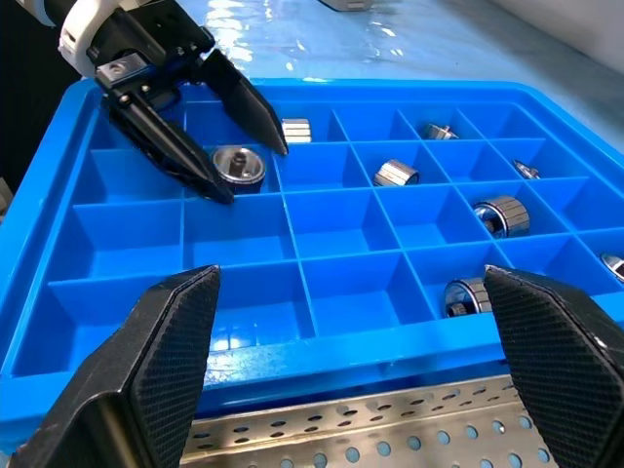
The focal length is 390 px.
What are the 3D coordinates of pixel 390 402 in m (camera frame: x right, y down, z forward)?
(0.033, 0.066, 0.153)

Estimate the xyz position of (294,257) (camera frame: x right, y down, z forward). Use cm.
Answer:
(-0.6, 1.1, 19.5)

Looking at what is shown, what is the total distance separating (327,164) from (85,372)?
220mm

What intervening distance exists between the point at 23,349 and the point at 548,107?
0.359 metres

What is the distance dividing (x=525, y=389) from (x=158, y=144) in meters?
0.181

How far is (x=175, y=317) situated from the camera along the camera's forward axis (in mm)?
72

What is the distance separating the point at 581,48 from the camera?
0.601 m

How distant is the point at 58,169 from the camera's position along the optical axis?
0.640 feet

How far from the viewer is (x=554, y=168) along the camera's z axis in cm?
28.0

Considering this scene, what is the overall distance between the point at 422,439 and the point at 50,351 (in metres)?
0.160

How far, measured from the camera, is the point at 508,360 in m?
0.092

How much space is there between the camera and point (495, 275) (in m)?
0.097

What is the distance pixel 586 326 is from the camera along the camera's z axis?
6.8 centimetres

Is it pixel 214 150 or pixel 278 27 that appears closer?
pixel 214 150

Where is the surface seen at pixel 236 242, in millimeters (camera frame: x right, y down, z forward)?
(-41, 4, 225)

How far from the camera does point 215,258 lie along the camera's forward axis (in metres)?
0.215

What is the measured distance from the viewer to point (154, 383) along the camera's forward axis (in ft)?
0.208

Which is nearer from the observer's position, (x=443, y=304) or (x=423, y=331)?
(x=423, y=331)

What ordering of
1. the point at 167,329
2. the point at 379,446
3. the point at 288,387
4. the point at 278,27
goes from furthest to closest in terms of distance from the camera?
1. the point at 278,27
2. the point at 379,446
3. the point at 288,387
4. the point at 167,329

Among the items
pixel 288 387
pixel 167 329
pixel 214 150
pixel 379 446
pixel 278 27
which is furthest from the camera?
pixel 278 27

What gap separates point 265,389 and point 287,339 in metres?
0.061

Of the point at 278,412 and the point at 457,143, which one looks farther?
the point at 457,143

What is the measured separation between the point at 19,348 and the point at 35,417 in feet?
0.110
